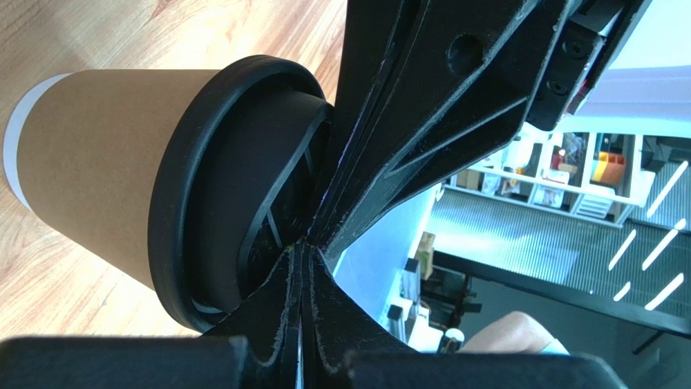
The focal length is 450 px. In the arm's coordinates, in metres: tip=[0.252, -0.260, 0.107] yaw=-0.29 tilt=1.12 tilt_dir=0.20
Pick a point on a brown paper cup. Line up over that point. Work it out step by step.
Brown paper cup: pixel (95, 119)
Where the gripper would land: (90, 193)
Gap right in the image ≈ -0.027 m
Gap up in the image ≈ 0.045 m
Image right, in the arm's axes = (cos(yaw), sin(yaw)) = (cos(-0.29), sin(-0.29)) = (0.958, -0.286)
Image up, in the arm's axes = (-sin(yaw), cos(yaw)) = (0.286, 0.958)
Move = gap right × image right + gap up × image up = -0.027 × (0.958, -0.286) + 0.045 × (0.286, 0.958) = (-0.013, 0.051) m
Goal = tip + move = (0.252, -0.260) + (-0.013, 0.051) = (0.239, -0.209) m
Length of the move = √((-0.013)² + 0.051²) = 0.053 m
Already lined up (within 0.02 m)? 0.053 ≥ 0.02, so no
